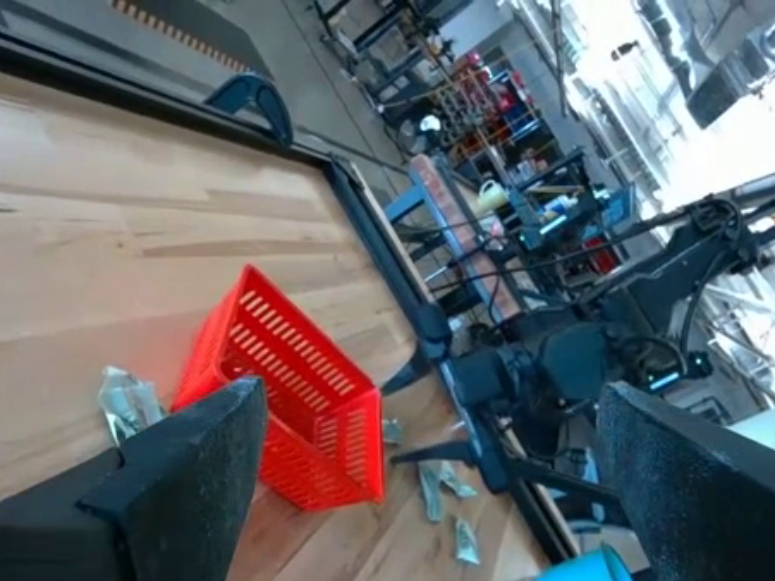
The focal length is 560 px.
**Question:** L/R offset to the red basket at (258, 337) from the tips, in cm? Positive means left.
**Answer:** +10.7

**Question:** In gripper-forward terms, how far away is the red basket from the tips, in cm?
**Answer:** 27.8

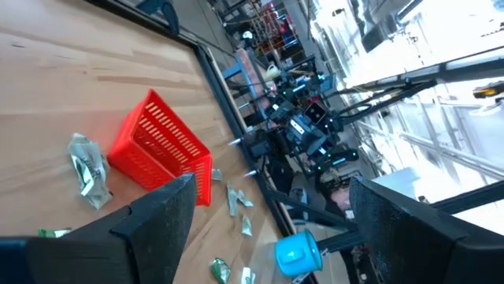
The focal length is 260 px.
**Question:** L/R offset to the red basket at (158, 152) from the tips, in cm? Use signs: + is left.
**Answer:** +16.2

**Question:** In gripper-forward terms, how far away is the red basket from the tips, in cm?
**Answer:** 28.0

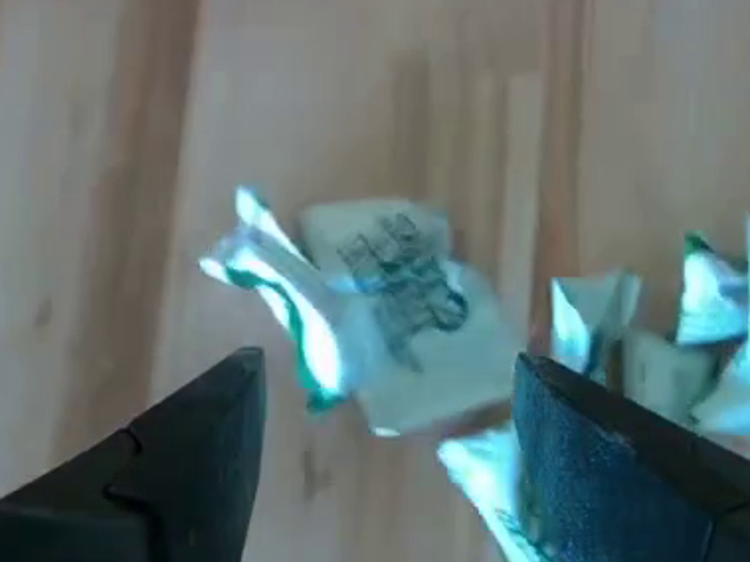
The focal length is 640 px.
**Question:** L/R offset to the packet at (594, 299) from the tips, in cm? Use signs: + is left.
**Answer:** -5.1

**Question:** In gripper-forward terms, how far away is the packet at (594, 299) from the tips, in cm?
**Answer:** 4.7

